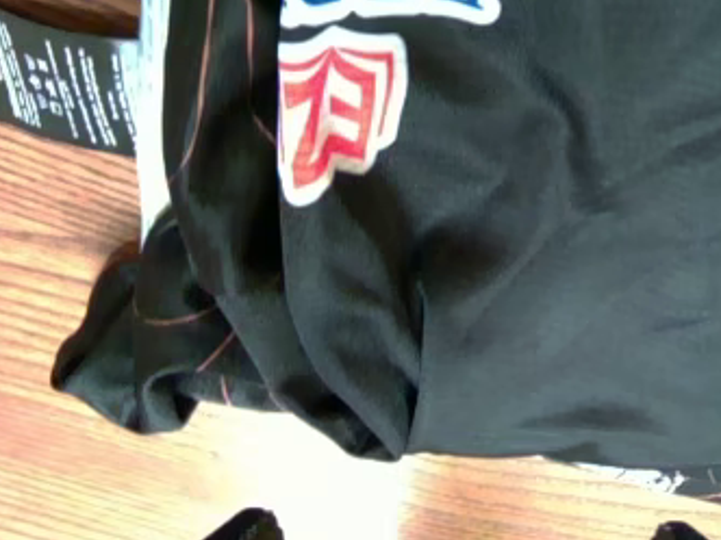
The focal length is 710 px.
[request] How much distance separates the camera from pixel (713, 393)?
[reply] About 157 millimeters.
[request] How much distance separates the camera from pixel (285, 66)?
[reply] About 124 millimeters.
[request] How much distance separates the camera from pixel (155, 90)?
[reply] About 150 millimeters.
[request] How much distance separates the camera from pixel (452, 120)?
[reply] About 132 millimeters.
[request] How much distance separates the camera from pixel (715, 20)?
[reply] About 121 millimeters.
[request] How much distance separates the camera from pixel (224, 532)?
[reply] About 86 millimeters.
